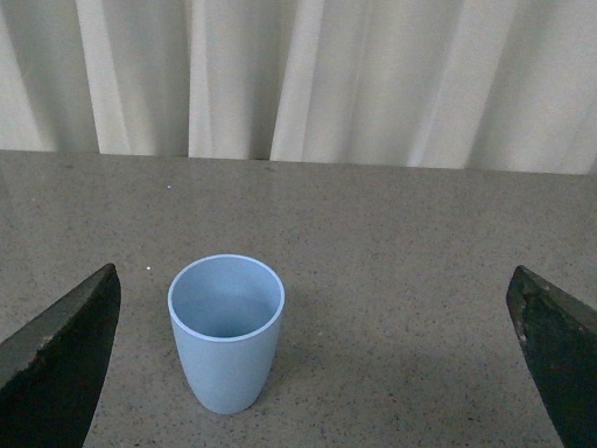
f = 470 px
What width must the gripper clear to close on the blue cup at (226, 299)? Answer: 6.8 cm
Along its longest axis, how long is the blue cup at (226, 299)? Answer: 11.5 cm
